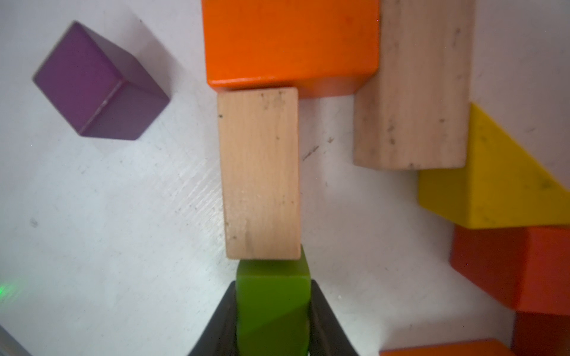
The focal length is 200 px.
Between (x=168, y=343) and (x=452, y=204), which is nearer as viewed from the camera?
(x=452, y=204)

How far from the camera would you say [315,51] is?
0.221 ft

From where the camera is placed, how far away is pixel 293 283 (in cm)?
7.5

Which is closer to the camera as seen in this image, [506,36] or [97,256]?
[506,36]

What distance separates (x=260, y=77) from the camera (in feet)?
0.23

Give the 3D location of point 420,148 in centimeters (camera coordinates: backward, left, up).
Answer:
(-6.8, -4.9, 0.9)

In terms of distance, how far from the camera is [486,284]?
3.12 inches

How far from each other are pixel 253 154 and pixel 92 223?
0.354 ft

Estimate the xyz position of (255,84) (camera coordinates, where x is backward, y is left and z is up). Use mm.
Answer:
(-73, 8, 32)

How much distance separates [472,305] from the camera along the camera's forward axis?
10.2 centimetres

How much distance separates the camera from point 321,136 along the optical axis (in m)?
0.10

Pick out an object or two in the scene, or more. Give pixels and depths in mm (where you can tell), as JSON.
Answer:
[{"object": "red wooden brick", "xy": [521, 268]}, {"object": "plain wooden brick", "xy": [260, 172], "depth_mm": 74}, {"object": "orange wooden brick", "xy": [290, 43], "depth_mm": 68}, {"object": "white table", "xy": [108, 231], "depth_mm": 113}, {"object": "yellow wooden wedge", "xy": [493, 187], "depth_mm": 68}, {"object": "small green wooden block", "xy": [272, 311], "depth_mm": 76}]

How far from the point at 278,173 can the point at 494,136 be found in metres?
0.07

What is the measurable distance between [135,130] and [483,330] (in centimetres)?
20.1

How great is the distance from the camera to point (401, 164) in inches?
2.74

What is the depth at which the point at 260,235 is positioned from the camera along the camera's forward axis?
77 mm

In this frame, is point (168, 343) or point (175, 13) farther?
point (168, 343)

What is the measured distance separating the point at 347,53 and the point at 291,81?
20 mm
